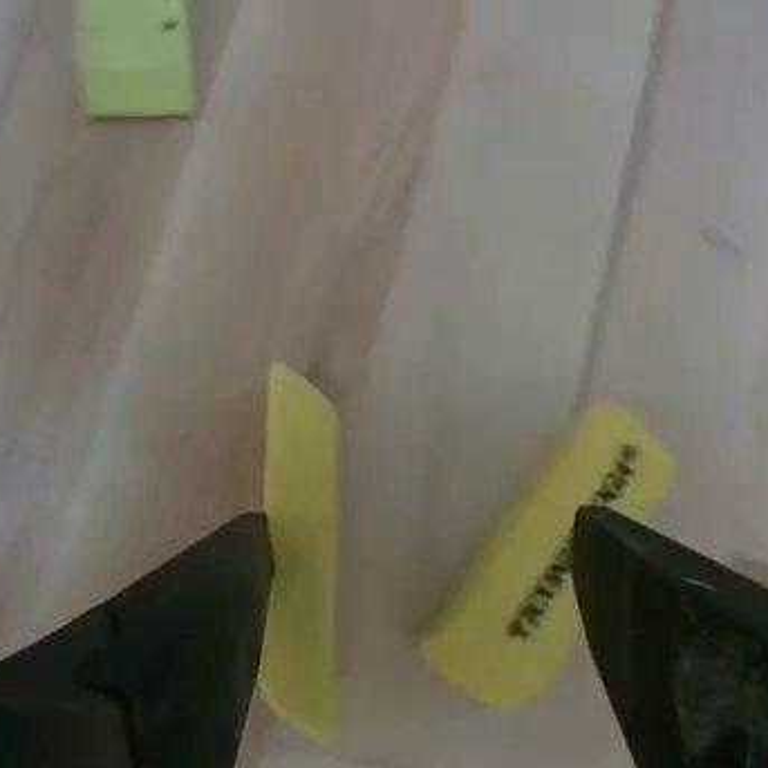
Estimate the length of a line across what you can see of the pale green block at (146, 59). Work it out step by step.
Real size ≈ 2.0 cm
Edge pixels: (79, 59), (191, 59)
Size in pixels = 191 - 79 = 112 px
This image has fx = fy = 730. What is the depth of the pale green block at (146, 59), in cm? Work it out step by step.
Distance from the camera = focal length × real size / size in pixels = 730 × 2.0 / 112 = 13.0 cm
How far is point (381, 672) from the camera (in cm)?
13.4
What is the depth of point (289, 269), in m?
0.138
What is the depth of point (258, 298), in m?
0.136
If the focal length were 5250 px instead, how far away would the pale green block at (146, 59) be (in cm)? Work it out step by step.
Distance from the camera = focal length × real size / size in pixels = 5250 × 2.0 / 112 = 93.8 cm
